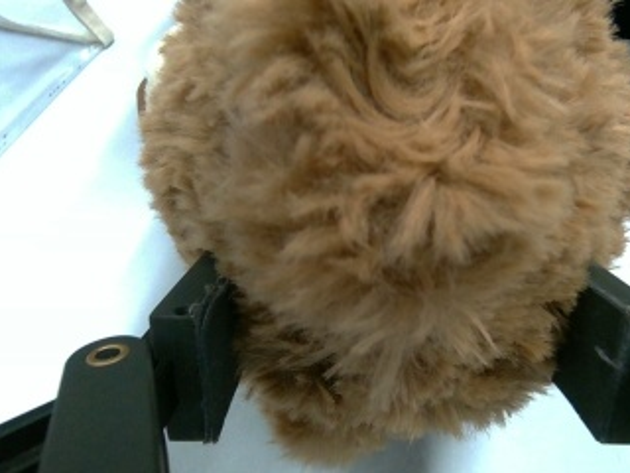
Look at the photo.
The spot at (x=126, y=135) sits 8.6 inches from the camera.
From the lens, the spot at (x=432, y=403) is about 3.0 inches away.
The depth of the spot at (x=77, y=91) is 9.2 inches.
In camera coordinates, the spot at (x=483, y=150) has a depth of 2.4 inches.
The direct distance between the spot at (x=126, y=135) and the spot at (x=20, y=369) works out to 4.5 inches.
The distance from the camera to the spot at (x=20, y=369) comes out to 6.0 inches.
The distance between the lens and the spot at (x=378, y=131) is 2.4 inches.
